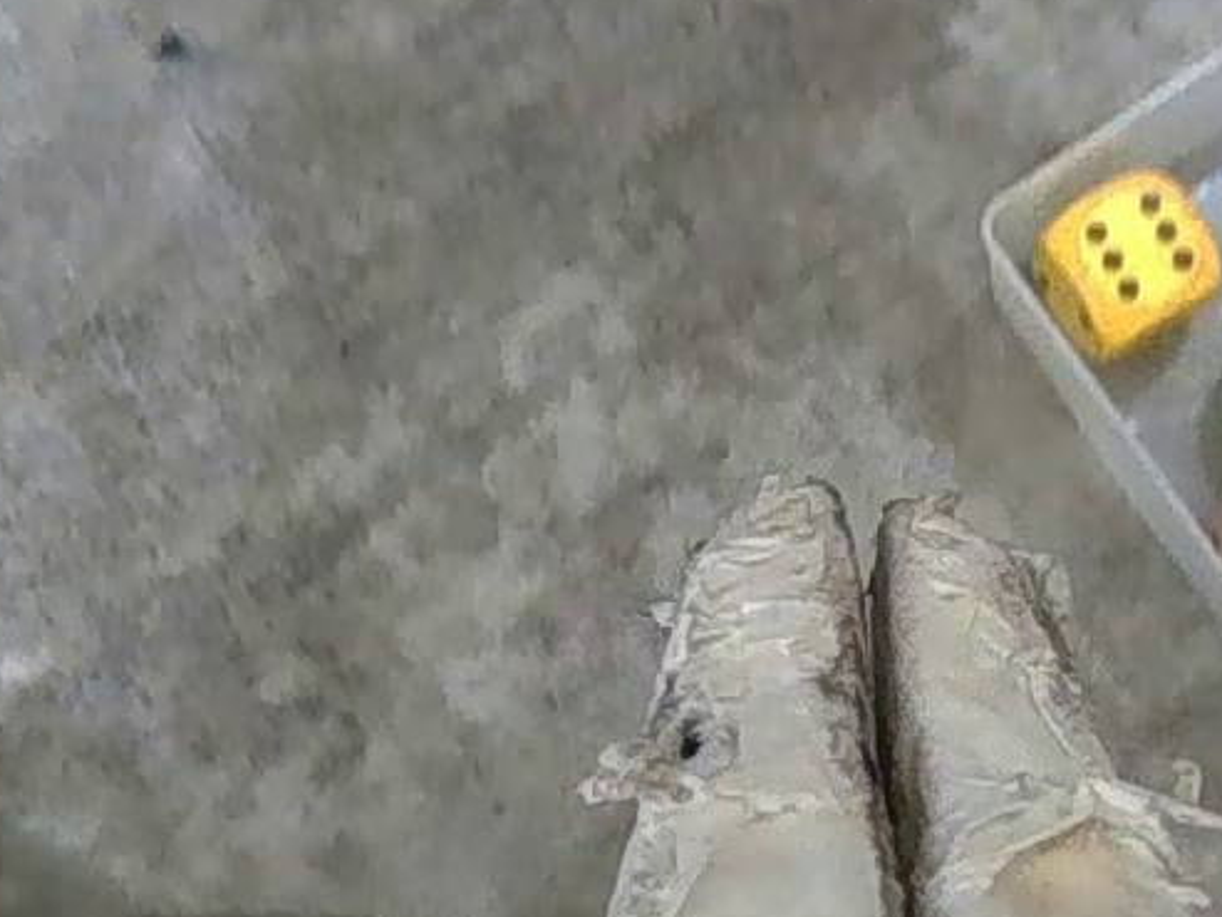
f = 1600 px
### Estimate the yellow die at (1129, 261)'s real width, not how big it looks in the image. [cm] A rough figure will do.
6

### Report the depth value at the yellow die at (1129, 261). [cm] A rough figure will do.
54

